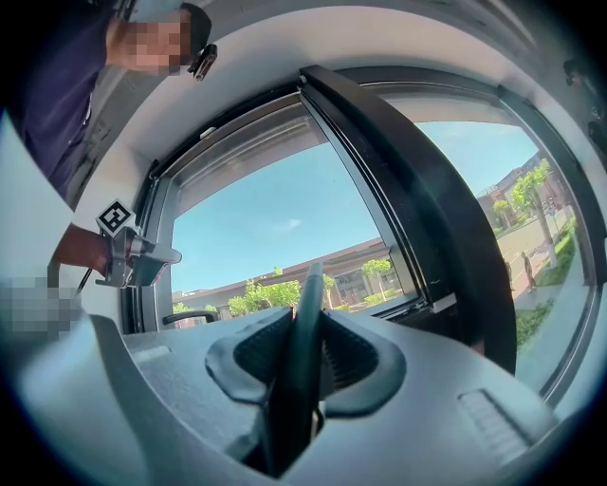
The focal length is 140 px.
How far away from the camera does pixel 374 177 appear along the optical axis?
0.191m

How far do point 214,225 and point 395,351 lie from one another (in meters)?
0.568

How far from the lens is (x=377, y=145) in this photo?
198 mm

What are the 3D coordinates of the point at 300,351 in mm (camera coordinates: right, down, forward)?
(-5, 70, 81)

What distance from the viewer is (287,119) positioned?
1.521 ft

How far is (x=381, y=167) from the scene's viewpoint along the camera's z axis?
7.47 inches

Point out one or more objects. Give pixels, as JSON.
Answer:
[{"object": "handle", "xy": [308, 294]}]

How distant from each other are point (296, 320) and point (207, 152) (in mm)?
775

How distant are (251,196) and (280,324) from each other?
0.447 m

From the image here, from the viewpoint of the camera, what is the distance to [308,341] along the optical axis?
87mm

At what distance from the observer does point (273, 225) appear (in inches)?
15.88

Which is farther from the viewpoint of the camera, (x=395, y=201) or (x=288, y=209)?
(x=288, y=209)

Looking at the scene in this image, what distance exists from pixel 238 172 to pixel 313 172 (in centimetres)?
29.9

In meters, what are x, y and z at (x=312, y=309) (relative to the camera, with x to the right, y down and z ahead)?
(0.004, 0.051, 0.106)

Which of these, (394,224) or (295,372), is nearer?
(295,372)

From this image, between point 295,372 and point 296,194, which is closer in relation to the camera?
point 295,372

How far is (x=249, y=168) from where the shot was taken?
471 millimetres

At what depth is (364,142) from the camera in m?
0.212
